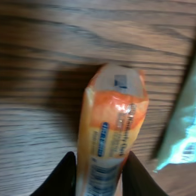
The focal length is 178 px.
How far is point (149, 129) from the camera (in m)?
0.148
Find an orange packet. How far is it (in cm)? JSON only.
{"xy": [110, 120], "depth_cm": 6.6}
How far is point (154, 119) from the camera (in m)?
0.145
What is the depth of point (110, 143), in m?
0.069
